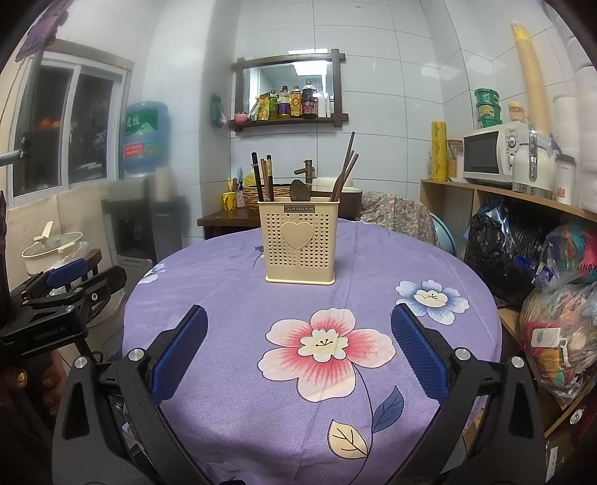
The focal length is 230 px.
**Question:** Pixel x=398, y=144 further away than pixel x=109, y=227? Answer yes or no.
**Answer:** Yes

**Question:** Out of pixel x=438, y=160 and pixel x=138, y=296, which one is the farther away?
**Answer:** Pixel x=438, y=160.

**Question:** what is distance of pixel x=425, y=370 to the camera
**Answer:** 7.2 centimeters or so.

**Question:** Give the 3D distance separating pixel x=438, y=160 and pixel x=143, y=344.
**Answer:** Straight line: 146.2 centimeters.

